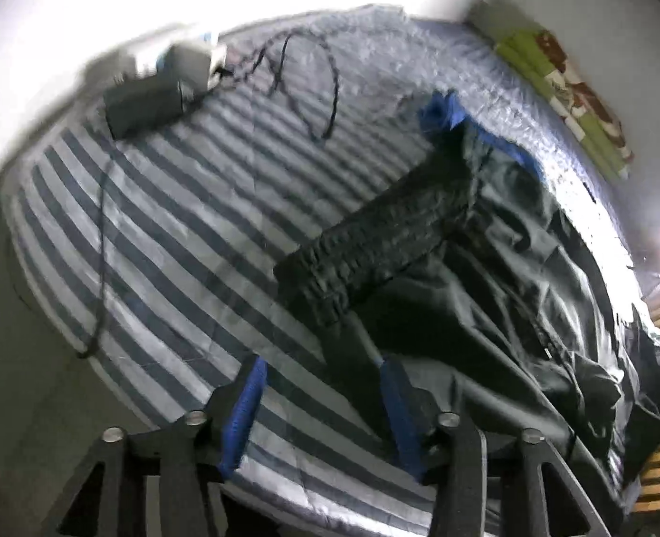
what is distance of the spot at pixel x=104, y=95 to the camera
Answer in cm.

18.1 cm.

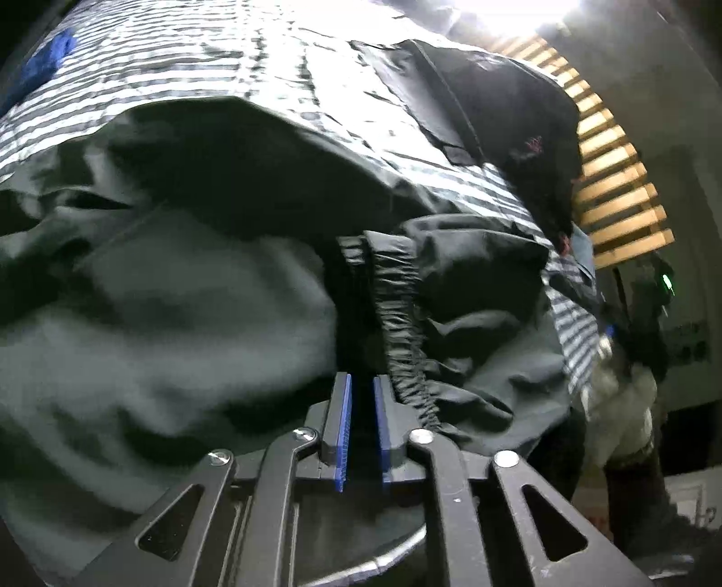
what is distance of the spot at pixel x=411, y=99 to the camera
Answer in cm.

24.1 cm.

